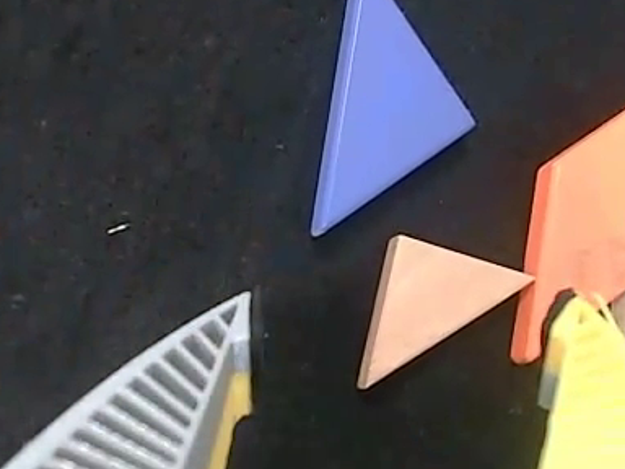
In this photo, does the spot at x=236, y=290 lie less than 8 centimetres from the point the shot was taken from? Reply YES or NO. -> NO.
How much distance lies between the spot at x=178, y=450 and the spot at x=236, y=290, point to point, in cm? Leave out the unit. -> 6.7
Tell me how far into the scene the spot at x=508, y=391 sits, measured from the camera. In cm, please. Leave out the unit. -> 17.5
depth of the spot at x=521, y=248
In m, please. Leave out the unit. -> 0.182
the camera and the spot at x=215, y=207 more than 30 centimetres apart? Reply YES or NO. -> NO.
